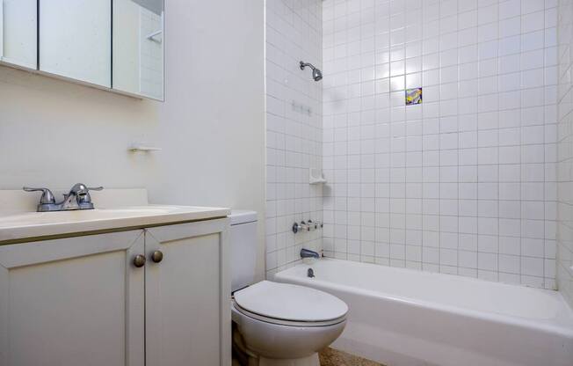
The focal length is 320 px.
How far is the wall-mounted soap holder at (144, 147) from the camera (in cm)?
127.6
